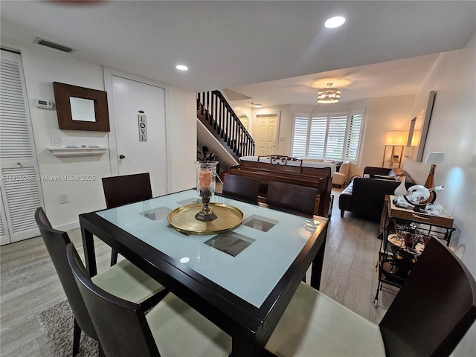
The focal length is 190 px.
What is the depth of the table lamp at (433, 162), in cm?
197.4
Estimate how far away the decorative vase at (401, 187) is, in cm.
223.6
